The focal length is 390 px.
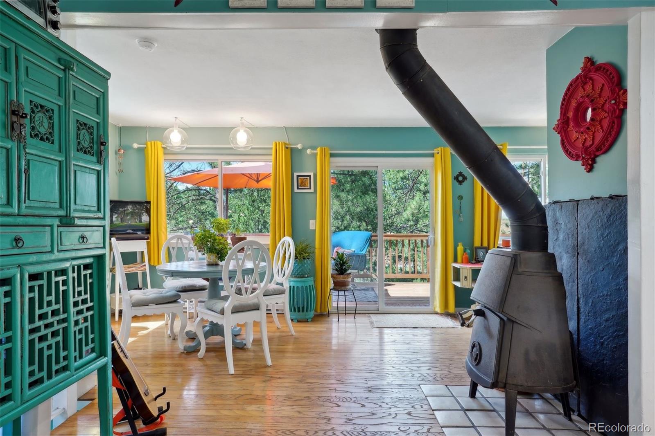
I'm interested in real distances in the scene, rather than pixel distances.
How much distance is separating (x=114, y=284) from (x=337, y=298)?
2.72 m

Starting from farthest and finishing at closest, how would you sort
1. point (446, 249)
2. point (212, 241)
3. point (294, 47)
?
point (446, 249) → point (212, 241) → point (294, 47)

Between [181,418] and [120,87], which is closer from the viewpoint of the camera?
[181,418]

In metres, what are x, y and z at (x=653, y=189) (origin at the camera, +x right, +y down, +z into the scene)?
(1.52, -0.13, 1.80)

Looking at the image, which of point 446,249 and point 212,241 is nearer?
point 212,241

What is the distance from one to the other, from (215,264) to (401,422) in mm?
2082

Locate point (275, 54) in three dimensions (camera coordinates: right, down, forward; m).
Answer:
(-0.39, -1.23, 2.90)

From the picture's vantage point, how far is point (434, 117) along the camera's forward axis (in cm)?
222

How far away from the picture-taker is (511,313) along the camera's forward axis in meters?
2.10

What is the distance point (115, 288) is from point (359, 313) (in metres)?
3.01

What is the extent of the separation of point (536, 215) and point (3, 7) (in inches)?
104

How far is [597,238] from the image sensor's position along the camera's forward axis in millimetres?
2143

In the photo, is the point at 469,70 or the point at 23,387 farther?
the point at 469,70

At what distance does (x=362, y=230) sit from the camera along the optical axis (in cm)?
512

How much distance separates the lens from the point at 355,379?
2.87 meters

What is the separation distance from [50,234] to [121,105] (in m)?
3.00

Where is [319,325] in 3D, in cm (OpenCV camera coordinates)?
(-10, 122, 439)

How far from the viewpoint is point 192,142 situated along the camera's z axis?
5.09 meters

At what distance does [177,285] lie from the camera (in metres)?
3.86

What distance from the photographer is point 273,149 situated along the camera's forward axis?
16.2ft

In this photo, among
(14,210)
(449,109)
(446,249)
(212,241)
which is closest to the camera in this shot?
(14,210)

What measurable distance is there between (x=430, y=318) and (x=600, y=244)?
2.79m

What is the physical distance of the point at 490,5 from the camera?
179 cm
